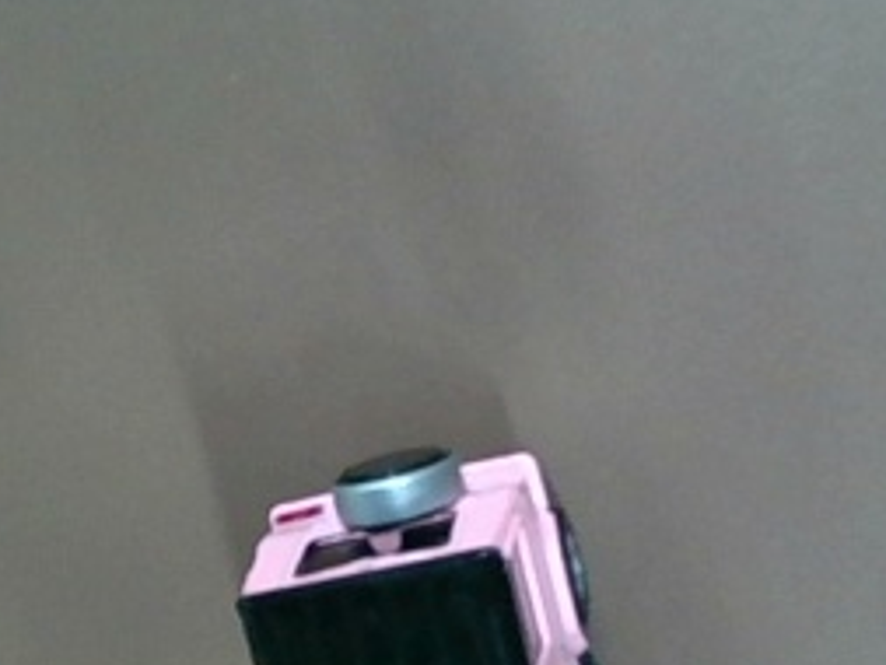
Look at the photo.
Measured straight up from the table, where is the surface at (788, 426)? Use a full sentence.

Measured up from the table, the surface at (788, 426) is at 0.0 in.

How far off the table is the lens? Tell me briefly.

The lens's height over the table is 9.8 in.

